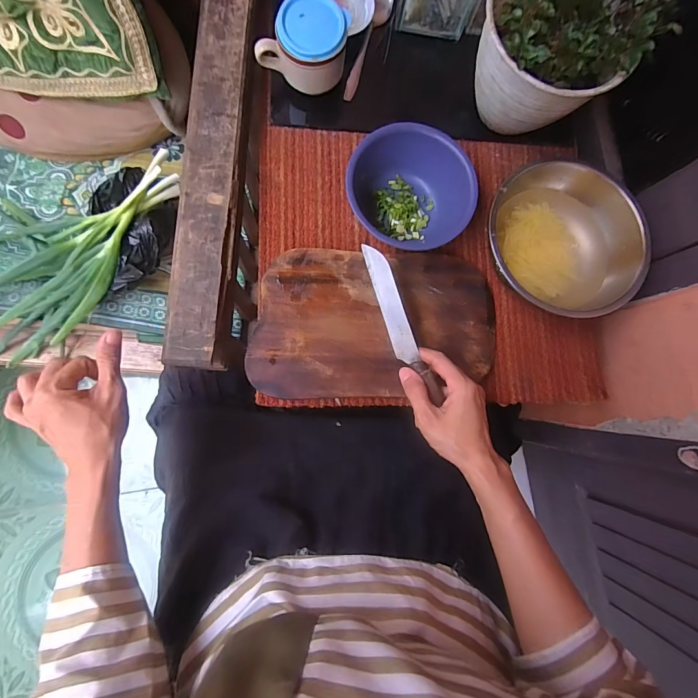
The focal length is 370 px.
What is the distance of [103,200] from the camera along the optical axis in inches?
23.72

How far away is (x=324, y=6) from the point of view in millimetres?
429

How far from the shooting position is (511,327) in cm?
48.8

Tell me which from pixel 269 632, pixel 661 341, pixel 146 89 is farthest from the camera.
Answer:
pixel 146 89

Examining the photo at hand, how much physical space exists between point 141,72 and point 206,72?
6.97 inches

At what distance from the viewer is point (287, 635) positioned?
0.840 feet

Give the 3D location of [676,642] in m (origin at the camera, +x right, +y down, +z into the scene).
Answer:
(0.545, 0.487, 0.617)

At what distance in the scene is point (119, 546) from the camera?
340mm

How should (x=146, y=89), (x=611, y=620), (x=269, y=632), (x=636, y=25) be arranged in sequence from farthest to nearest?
(x=611, y=620)
(x=146, y=89)
(x=636, y=25)
(x=269, y=632)

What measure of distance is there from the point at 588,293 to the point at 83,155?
0.84 metres

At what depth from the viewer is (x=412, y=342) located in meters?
0.41

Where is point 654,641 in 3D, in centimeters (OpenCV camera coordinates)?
(53.8, 51.5, 65.4)

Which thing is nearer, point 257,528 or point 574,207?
point 257,528

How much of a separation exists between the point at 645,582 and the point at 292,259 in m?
0.82

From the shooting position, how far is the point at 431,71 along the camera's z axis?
534 millimetres

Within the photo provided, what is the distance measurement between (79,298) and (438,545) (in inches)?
24.67

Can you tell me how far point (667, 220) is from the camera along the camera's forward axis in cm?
43.8

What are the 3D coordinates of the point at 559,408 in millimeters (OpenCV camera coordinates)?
(377, 107, 665)

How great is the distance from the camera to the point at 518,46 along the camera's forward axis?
0.38 m

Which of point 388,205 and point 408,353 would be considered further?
point 388,205

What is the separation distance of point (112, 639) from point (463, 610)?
30.7 centimetres

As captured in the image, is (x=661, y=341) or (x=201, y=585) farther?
(x=661, y=341)

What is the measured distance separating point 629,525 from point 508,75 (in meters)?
0.76
